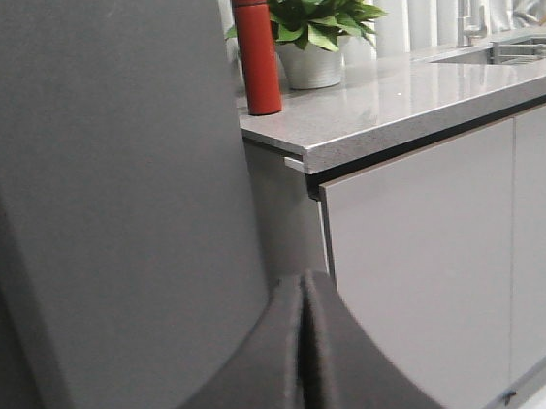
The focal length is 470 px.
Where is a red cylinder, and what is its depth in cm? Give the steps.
Position in the image: (256, 44)
Edge pixels: (240, 53), (274, 48)
Size in the image = √((274 - 240)² + (53 - 48)²) = 34 px
Real size ≈ 6.7 cm
Distance from the camera = focal length · real size / size in the image = 470 · 6.7 / 34 = 92.6 cm
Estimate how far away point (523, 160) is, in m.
1.07
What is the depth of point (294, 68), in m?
1.12
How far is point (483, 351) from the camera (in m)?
1.15
